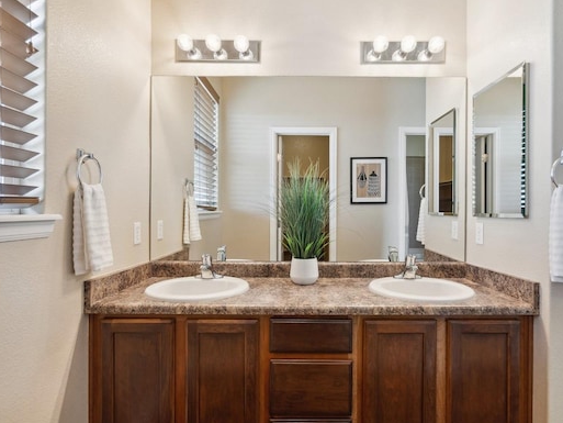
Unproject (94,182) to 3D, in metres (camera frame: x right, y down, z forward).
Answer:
(-0.80, -0.12, 1.54)

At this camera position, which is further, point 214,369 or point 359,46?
point 359,46

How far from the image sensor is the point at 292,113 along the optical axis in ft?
6.69

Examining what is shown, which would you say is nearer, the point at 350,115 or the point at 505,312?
the point at 505,312

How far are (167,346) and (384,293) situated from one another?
3.24 feet

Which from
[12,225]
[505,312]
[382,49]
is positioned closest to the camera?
[12,225]

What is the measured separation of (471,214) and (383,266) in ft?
1.87

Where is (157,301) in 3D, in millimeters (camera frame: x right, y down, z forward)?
(-535, 392, 1523)

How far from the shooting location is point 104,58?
160cm

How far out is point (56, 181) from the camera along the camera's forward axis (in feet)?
4.35

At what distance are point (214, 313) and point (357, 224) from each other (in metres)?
0.99

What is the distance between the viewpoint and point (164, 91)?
2095 mm

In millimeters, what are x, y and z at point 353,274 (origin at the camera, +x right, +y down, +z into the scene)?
(434, 371, 1994)

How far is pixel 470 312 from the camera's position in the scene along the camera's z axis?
1.37m

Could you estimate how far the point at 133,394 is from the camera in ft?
4.91

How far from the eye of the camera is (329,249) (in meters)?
2.02

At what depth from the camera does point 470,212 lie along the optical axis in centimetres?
186

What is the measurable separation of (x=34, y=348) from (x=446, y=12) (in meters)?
2.56

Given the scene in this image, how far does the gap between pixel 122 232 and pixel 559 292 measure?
196 cm

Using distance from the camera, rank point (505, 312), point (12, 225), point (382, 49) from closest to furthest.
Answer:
point (12, 225) → point (505, 312) → point (382, 49)

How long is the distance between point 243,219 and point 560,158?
156 centimetres

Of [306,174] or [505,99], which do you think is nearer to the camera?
[505,99]

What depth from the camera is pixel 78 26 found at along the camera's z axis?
56.2 inches
